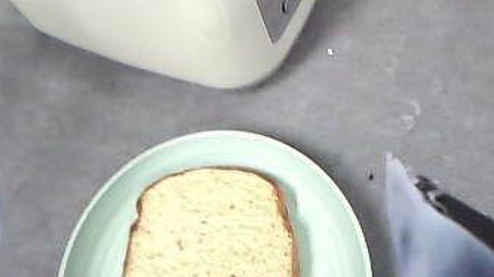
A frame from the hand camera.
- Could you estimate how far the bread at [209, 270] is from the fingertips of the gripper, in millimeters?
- 301 mm.
